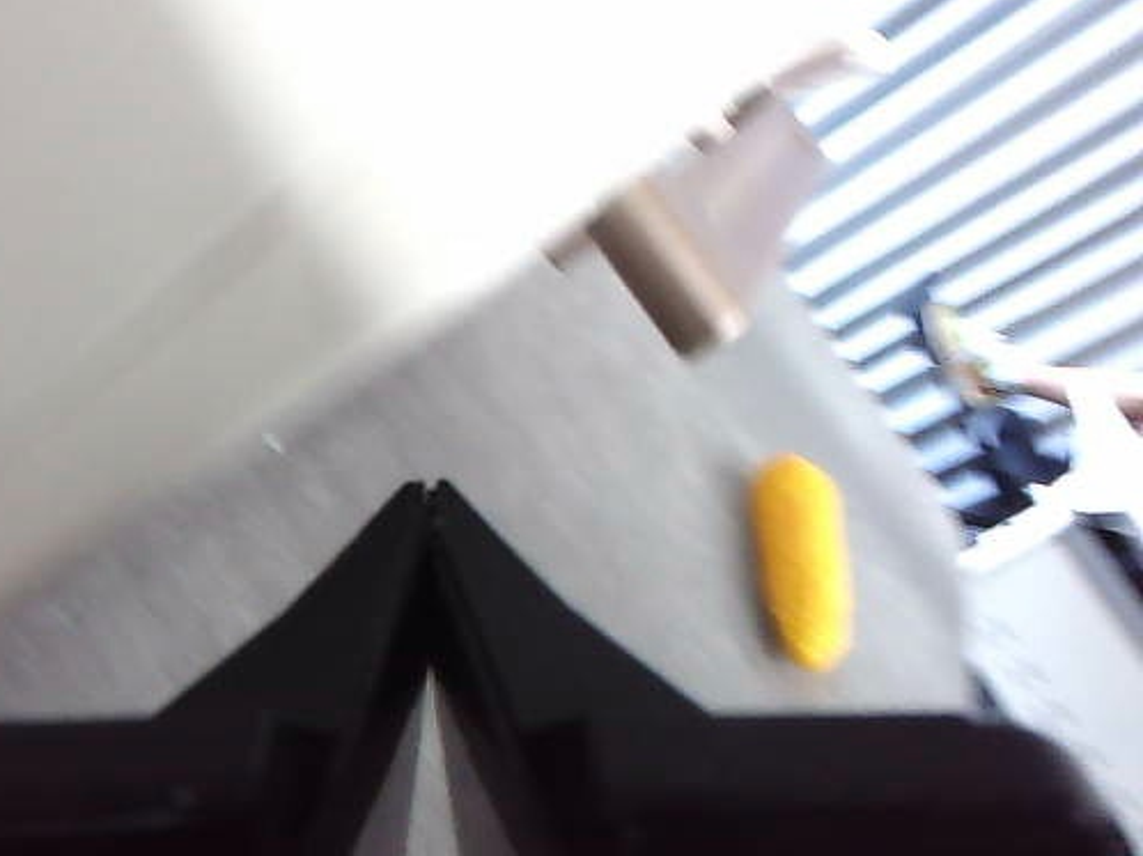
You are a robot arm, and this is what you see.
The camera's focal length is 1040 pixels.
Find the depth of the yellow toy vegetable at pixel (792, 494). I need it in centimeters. Around 57.9 cm.
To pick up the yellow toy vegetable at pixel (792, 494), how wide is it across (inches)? Around 1.7 in.
